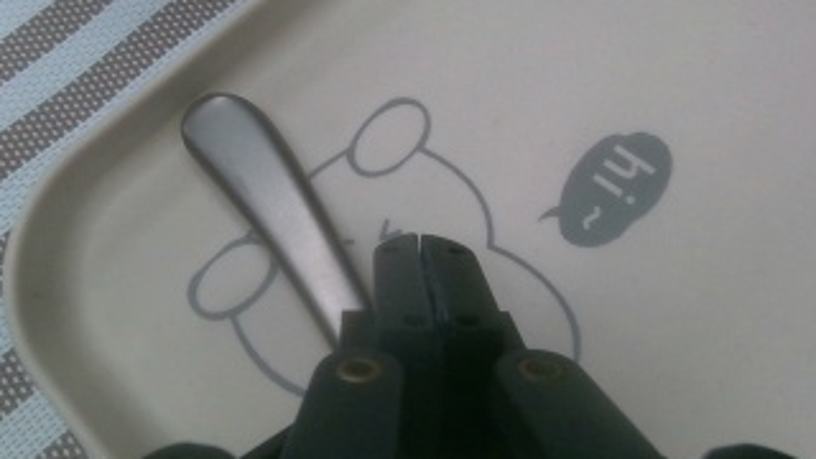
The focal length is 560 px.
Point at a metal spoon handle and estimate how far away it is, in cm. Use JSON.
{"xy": [235, 144], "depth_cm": 12.3}
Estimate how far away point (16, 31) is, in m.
0.14
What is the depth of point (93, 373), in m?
0.11
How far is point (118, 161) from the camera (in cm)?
12.2
